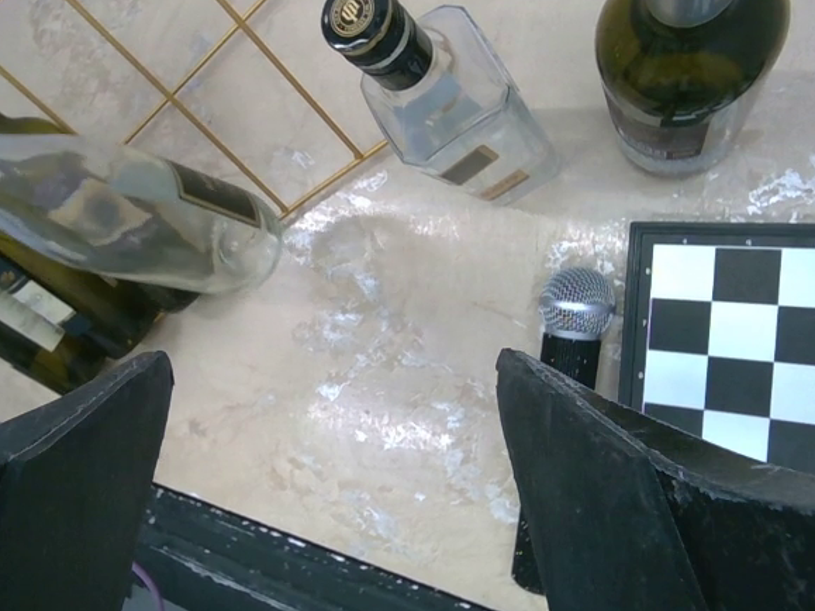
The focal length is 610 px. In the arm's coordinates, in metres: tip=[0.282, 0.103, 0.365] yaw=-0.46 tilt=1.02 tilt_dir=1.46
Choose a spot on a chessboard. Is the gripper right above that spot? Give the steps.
Chessboard: pixel (773, 321)
Going straight down, the gripper lands at: (558, 370)
Offset right in the picture ≈ 0.133 m
Offset up in the picture ≈ 0.031 m
Picture right, in the arm's axes = (cos(yaw), sin(yaw)) = (cos(-0.46), sin(-0.46)) = (0.896, -0.444)
Picture up, in the arm's axes = (-sin(yaw), cos(yaw)) = (0.444, 0.896)
Move = offset right × picture right + offset up × picture up = 0.133 × (0.896, -0.444) + 0.031 × (0.444, 0.896) = (0.133, -0.031) m
Target = tip + move = (0.282, 0.103) + (0.133, -0.031) = (0.415, 0.072) m
Distance to move = √(0.133² + (-0.031)²) = 0.137 m
Lined up (within 0.02 m)? 0.137 ≥ 0.02, so no
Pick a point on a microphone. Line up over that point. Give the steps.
Microphone: pixel (579, 290)
Going straight down, the gripper lands at: (558, 370)
Offset right in the picture ≈ 0.022 m
Offset up in the picture ≈ 0.054 m
Picture right, in the arm's axes = (cos(yaw), sin(yaw)) = (cos(-0.46), sin(-0.46)) = (0.896, -0.444)
Picture up, in the arm's axes = (-sin(yaw), cos(yaw)) = (0.444, 0.896)
Move = offset right × picture right + offset up × picture up = 0.022 × (0.896, -0.444) + 0.054 × (0.444, 0.896) = (0.044, 0.039) m
Target = tip + move = (0.282, 0.103) + (0.044, 0.039) = (0.326, 0.142) m
Distance to move = √(0.044² + 0.039²) = 0.059 m
Already lined up (within 0.02 m)? 0.059 ≥ 0.02, so no
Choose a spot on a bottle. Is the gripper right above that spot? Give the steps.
Bottle: pixel (694, 13)
Going straight down, the gripper lands at: (558, 370)
Offset right in the picture ≈ 0.089 m
Offset up in the picture ≈ 0.132 m
Picture right, in the arm's axes = (cos(yaw), sin(yaw)) = (cos(-0.46), sin(-0.46)) = (0.896, -0.444)
Picture up, in the arm's axes = (-sin(yaw), cos(yaw)) = (0.444, 0.896)
Move = offset right × picture right + offset up × picture up = 0.089 × (0.896, -0.444) + 0.132 × (0.444, 0.896) = (0.138, 0.079) m
Target = tip + move = (0.282, 0.103) + (0.138, 0.079) = (0.420, 0.182) m
Distance to move = √(0.138² + 0.079²) = 0.159 m
Lined up (within 0.02 m)? 0.159 ≥ 0.02, so no
